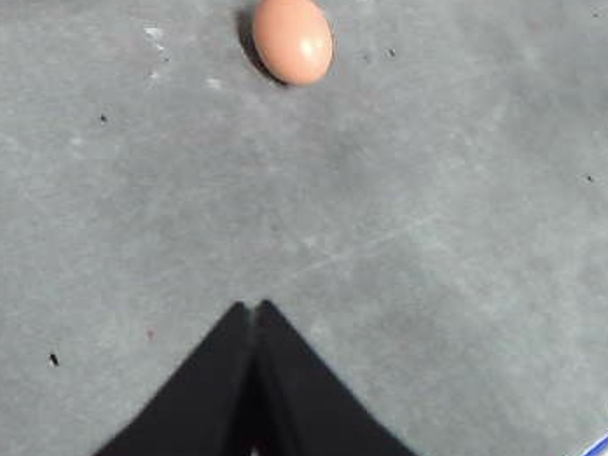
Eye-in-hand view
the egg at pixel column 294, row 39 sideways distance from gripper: Right by 0.8 inches
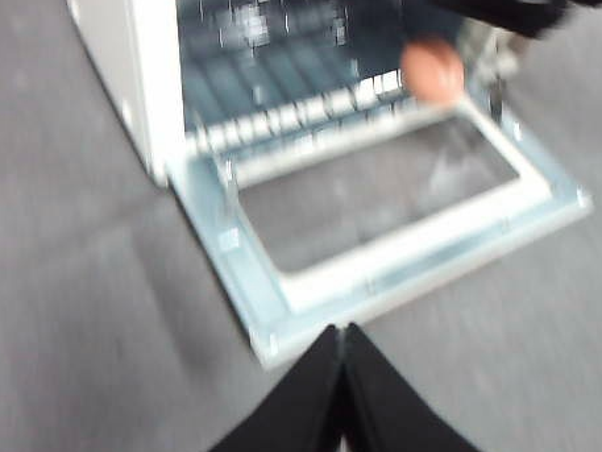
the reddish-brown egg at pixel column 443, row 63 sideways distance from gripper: Right by 3.2 inches
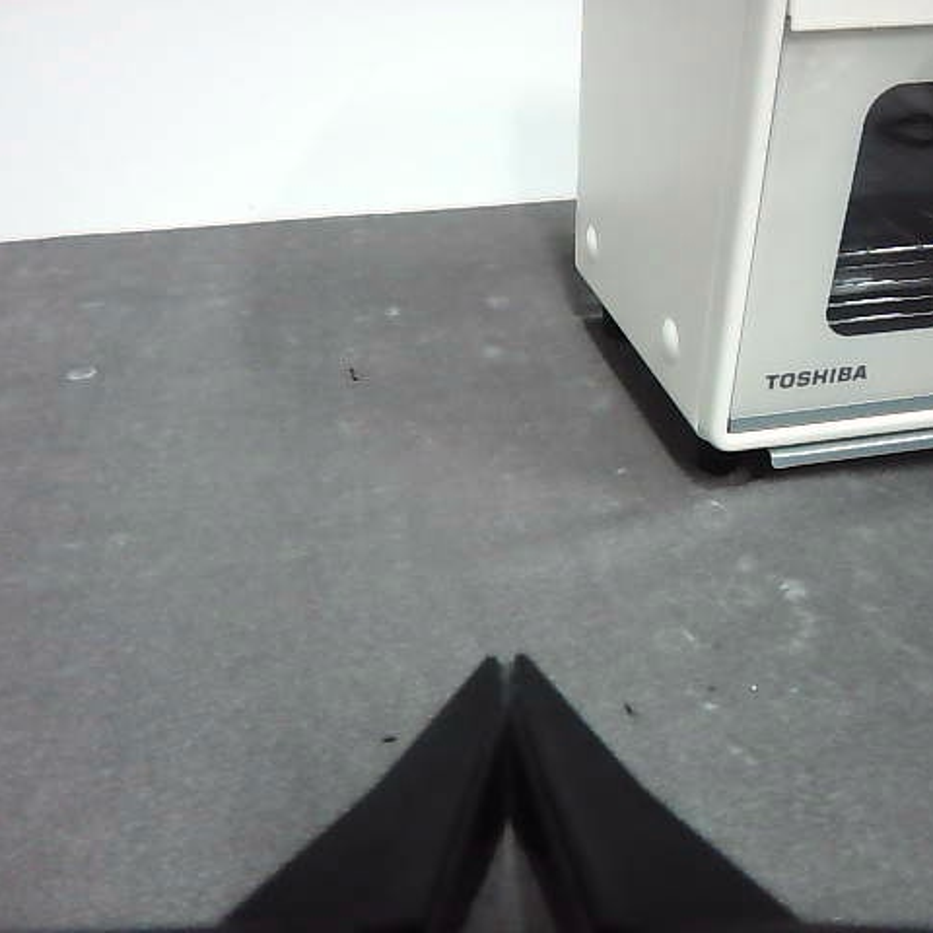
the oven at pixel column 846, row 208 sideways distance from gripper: Right by 4.5 inches
